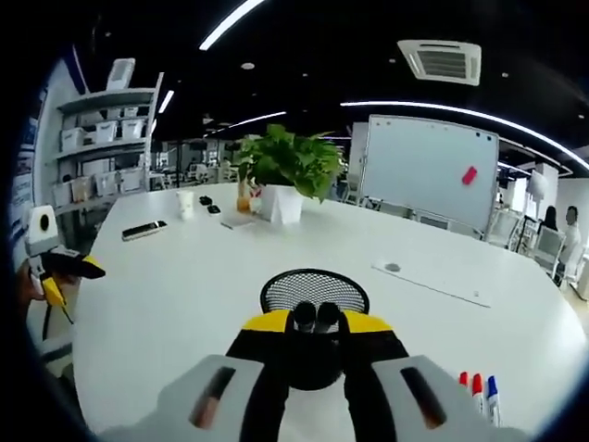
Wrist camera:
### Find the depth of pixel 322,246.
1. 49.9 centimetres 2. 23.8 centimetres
1. 49.9 centimetres

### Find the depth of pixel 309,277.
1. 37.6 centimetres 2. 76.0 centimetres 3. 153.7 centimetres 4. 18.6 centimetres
4. 18.6 centimetres

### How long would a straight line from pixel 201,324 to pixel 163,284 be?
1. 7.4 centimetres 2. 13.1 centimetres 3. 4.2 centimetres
2. 13.1 centimetres

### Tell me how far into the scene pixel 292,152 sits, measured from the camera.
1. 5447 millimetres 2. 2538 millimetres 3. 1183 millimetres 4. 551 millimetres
4. 551 millimetres

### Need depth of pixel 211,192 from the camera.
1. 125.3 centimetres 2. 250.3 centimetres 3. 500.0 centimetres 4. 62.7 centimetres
1. 125.3 centimetres

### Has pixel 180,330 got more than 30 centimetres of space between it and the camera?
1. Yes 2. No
2. No

